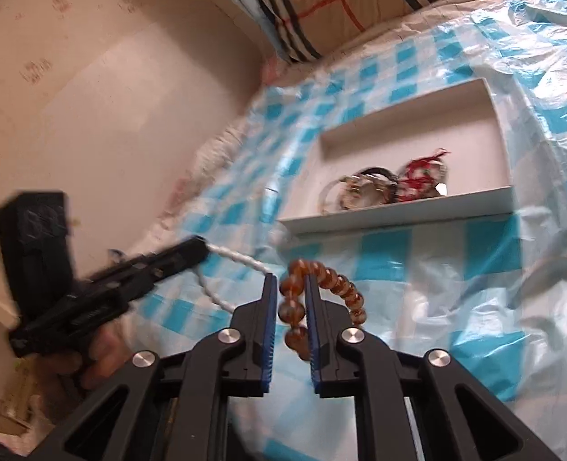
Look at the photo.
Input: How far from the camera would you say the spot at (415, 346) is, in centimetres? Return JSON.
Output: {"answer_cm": 18.0}
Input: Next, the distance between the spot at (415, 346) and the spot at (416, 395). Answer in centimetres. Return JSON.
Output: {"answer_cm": 13.6}
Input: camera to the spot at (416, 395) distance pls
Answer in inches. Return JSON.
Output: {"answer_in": 2.6}
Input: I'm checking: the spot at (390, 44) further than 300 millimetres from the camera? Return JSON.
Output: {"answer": true}
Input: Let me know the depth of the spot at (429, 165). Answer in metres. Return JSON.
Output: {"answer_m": 0.275}
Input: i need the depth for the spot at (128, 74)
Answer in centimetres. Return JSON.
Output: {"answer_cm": 81.8}
